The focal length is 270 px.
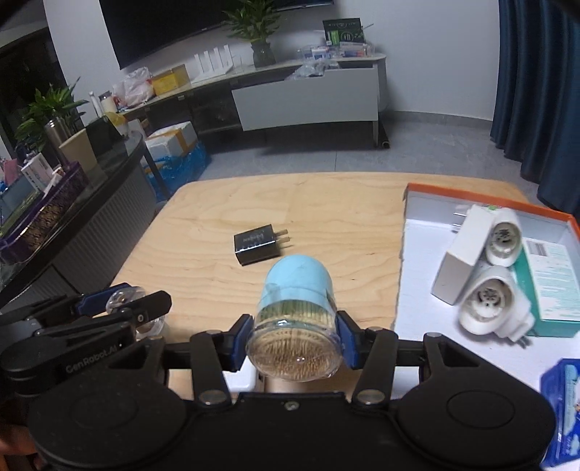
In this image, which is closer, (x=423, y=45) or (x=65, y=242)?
(x=65, y=242)

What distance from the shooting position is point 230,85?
1056 mm

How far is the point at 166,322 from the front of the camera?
0.255m

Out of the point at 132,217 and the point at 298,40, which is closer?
the point at 132,217

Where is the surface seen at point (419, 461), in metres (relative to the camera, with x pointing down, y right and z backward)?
(0.039, 0.024, -0.035)

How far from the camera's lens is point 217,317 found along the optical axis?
25.2cm

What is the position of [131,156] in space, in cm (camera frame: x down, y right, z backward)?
(-22.3, -36.3, -50.6)

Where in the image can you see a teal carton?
[555,286]

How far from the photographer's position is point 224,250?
31.2cm

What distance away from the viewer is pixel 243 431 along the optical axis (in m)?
0.046

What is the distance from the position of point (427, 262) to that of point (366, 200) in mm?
120

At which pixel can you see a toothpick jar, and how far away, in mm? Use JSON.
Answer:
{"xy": [295, 315], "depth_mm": 116}

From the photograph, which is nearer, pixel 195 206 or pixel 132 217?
pixel 195 206

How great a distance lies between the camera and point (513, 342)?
0.167 metres

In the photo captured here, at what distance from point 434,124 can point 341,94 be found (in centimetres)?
76.9

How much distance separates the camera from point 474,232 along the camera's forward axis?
186mm

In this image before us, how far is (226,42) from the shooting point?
43.32 inches

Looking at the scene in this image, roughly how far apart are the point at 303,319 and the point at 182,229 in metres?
0.295

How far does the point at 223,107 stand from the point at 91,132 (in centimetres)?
79.8
